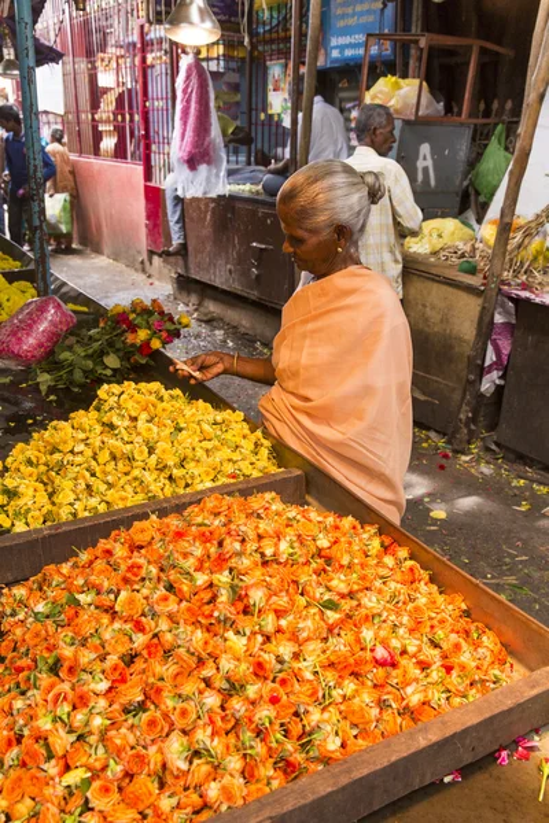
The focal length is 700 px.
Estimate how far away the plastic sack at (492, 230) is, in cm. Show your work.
Opposite edges: (481, 242), (519, 216)
True span ≈ 34.8 cm
Apparent span = √((519 − 481)² + (242 − 216)²) = 46 px
Depth = focal length × true span / apparent span = 700 × 34.8 / 46 = 529.6 cm
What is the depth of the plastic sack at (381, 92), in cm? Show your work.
Opposite edges: (367, 104), (396, 76)
True span ≈ 34.8 cm
Apparent span = √((396 − 367)² + (104 − 76)²) = 40 px
Depth = focal length × true span / apparent span = 700 × 34.8 / 40 = 609.0 cm
